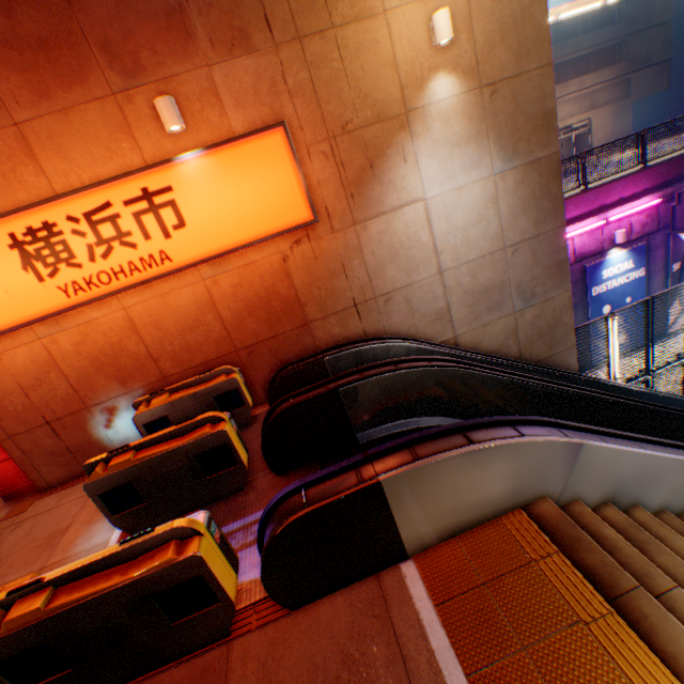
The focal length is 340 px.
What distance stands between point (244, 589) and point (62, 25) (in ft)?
25.7

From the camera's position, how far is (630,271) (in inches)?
519

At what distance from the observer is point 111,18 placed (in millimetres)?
4984

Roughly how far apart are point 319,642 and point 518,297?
7.37 metres

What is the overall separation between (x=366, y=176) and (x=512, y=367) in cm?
516

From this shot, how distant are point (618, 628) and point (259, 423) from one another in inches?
216

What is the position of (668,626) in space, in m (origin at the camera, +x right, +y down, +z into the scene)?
(2.23, 1.95, 2.34)

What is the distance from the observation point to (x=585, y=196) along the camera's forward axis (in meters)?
12.0

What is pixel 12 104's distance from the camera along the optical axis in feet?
16.6

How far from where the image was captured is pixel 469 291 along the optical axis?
7488 mm

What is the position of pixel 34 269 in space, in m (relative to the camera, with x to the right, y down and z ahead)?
(-5.00, -1.17, 5.57)

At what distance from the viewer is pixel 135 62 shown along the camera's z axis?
17.0 feet

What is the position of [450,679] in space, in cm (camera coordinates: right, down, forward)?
(78, 241, 245)

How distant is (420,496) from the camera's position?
313 cm

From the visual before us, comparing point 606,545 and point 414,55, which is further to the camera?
point 414,55

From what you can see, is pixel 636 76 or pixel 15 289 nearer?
pixel 15 289

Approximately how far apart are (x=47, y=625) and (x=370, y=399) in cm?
385

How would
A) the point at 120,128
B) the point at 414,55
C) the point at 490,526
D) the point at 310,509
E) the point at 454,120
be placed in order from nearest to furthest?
the point at 310,509 → the point at 490,526 → the point at 120,128 → the point at 414,55 → the point at 454,120

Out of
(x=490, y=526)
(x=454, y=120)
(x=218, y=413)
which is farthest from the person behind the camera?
(x=454, y=120)

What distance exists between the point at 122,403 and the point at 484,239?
805 cm

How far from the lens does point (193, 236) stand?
589 centimetres

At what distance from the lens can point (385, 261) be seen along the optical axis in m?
6.91

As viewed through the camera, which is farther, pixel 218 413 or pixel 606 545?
pixel 218 413
